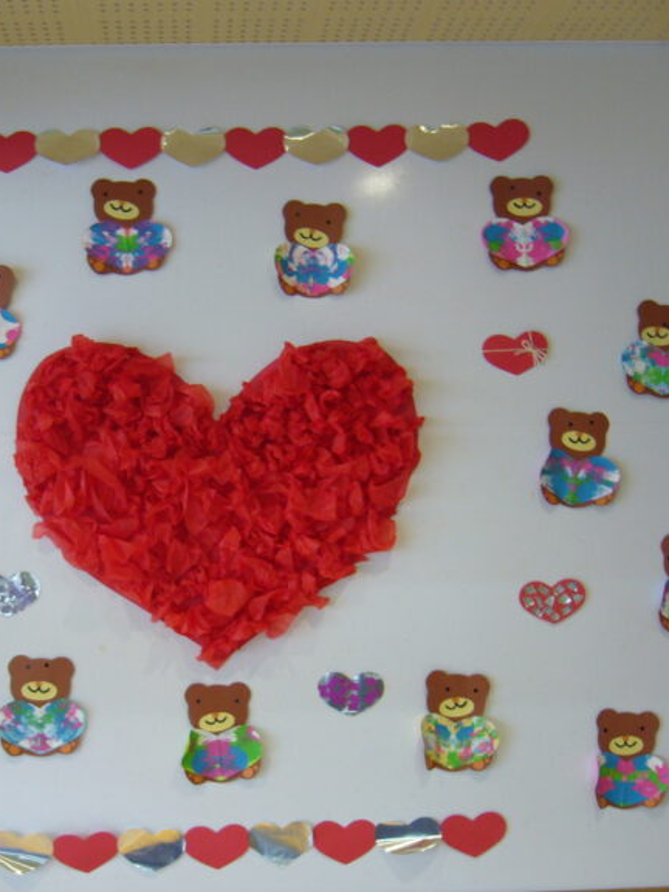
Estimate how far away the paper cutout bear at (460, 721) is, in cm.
234.3
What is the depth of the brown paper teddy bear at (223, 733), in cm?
235.9
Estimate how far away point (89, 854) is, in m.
2.317
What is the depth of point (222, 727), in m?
2.349
